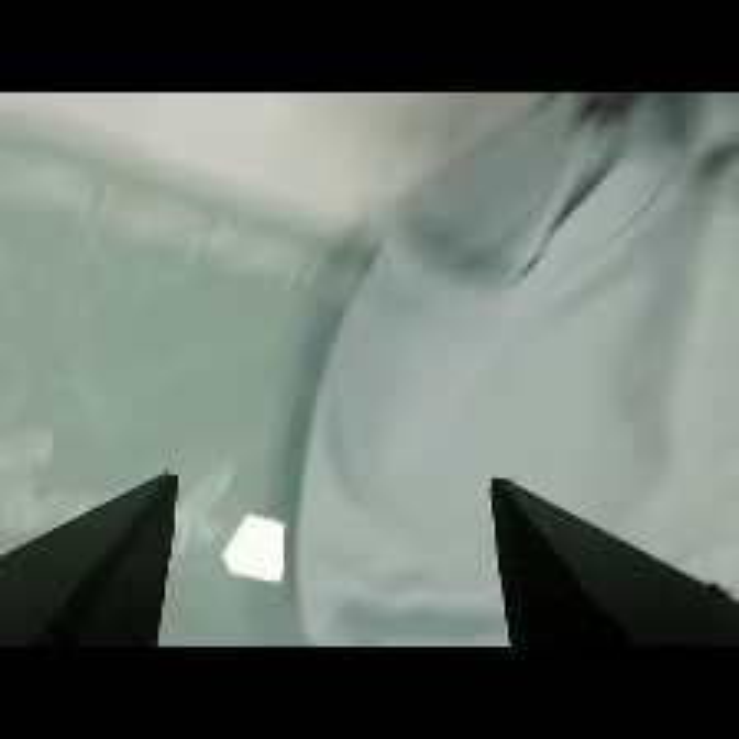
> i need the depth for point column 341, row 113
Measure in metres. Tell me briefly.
Close to 0.26 metres.
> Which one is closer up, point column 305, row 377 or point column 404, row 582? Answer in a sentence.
Point column 305, row 377 is in front.
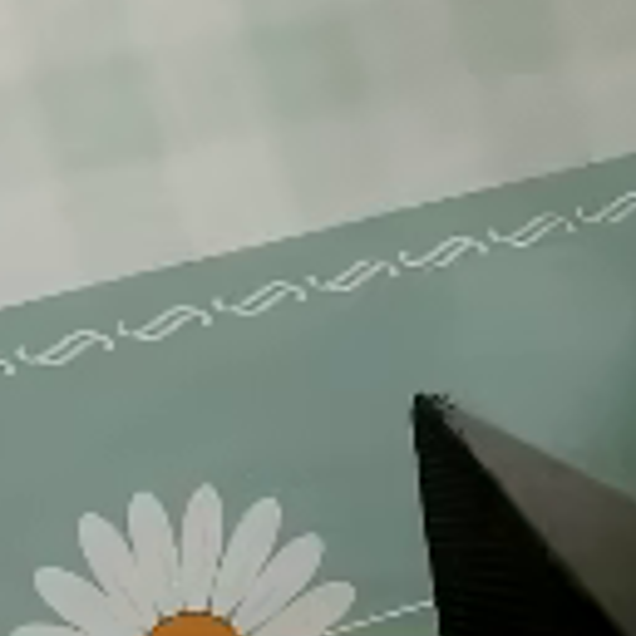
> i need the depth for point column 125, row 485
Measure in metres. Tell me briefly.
Close to 0.39 metres.
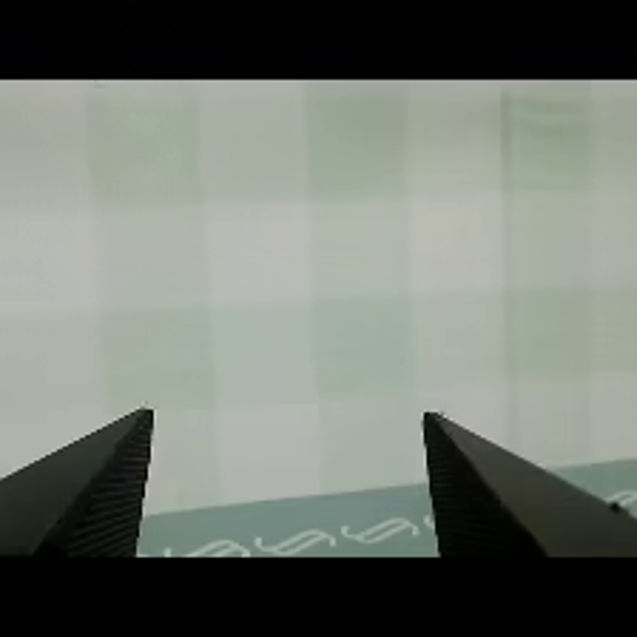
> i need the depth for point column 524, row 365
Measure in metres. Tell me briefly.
Close to 0.28 metres.
